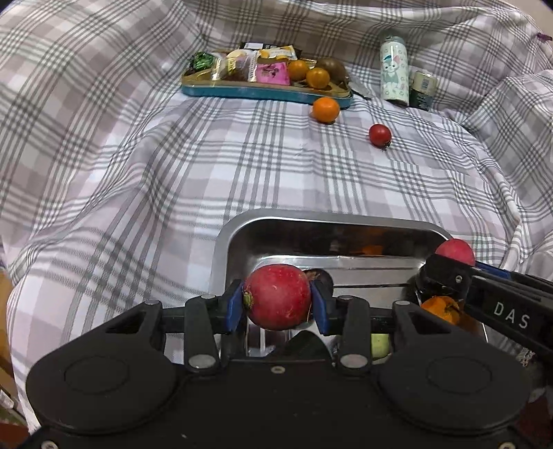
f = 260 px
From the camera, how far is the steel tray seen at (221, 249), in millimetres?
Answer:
Roughly 198mm.
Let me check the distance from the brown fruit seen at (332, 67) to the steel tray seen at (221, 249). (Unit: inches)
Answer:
roughly 15.2in
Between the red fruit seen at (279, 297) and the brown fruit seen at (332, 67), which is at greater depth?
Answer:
It's the brown fruit.
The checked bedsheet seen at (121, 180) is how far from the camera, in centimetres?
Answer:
Roughly 18.4cm from the viewpoint.
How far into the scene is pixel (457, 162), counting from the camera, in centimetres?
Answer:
The depth is 36.3cm.
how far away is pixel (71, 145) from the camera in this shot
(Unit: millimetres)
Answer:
Roughly 252mm.
